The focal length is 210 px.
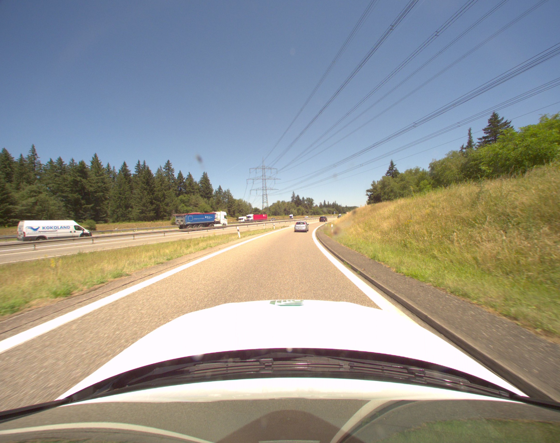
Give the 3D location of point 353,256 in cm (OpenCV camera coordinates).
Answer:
(289, 148, 871)

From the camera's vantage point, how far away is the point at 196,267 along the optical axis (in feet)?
22.9

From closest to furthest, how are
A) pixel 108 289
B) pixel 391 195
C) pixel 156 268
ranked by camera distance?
pixel 108 289
pixel 156 268
pixel 391 195

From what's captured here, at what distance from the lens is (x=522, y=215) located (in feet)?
21.7

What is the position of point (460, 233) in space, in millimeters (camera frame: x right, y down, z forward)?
(6529, 490, 7748)

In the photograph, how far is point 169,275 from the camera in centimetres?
607

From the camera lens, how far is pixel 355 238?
13.6 m

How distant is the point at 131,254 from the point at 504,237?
13822 mm

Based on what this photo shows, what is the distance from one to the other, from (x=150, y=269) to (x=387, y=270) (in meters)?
7.41

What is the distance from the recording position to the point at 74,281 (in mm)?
5469

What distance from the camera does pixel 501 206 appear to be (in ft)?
24.8

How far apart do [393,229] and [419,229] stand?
2.63 metres

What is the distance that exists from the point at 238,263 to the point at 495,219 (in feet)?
30.3

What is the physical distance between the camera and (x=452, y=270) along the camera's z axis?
5.41 m

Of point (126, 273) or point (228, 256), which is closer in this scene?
point (126, 273)

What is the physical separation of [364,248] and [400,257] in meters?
2.88

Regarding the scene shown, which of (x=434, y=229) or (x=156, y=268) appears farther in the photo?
(x=434, y=229)

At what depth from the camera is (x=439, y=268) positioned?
5.62 meters

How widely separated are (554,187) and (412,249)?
14.3ft

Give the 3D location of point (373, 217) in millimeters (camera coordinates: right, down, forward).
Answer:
(8700, -264, 20287)

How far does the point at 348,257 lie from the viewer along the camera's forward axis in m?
8.53

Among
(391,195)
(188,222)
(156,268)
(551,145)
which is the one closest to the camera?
(156,268)

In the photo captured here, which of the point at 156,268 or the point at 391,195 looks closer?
the point at 156,268
